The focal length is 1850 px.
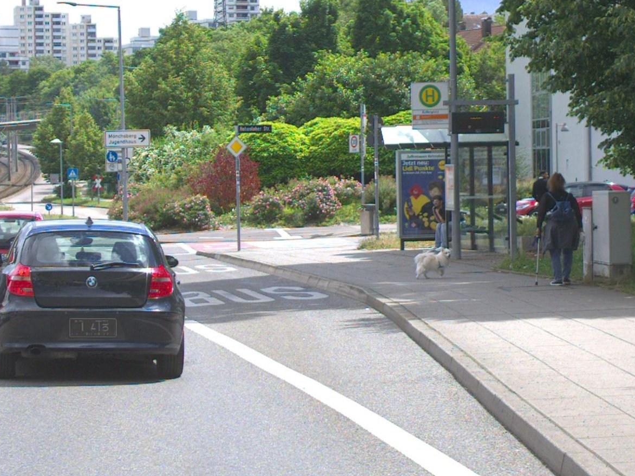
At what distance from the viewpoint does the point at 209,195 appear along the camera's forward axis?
223ft

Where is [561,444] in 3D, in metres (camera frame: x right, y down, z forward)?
(1.42, 1.20, 10.91)

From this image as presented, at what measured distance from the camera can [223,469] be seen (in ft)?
35.4

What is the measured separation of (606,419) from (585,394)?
149cm

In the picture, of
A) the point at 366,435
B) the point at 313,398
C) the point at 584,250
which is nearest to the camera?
the point at 366,435

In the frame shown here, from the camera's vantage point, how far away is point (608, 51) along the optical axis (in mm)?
23894

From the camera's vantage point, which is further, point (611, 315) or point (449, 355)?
point (611, 315)

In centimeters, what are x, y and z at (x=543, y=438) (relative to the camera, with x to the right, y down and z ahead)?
(140, 123, 1153)

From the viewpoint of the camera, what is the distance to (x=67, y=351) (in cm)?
1531

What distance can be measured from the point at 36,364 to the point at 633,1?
11438mm

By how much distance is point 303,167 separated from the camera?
75926 mm

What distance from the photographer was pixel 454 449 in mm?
11542

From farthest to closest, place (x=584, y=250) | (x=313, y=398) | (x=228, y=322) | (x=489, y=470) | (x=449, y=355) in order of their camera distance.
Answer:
1. (x=584, y=250)
2. (x=228, y=322)
3. (x=449, y=355)
4. (x=313, y=398)
5. (x=489, y=470)

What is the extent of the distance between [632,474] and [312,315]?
15.5m

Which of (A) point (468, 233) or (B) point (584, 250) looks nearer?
(B) point (584, 250)

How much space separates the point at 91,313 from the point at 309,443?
379 centimetres

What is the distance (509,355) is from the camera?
54.3 feet

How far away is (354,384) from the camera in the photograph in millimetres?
15888

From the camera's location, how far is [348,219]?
215ft

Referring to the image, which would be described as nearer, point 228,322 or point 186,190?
point 228,322

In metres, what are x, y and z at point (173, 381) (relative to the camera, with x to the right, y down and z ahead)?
(-1.29, 1.28, 16.61)

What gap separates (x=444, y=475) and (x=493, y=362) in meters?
5.52

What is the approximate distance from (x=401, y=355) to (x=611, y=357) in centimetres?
298
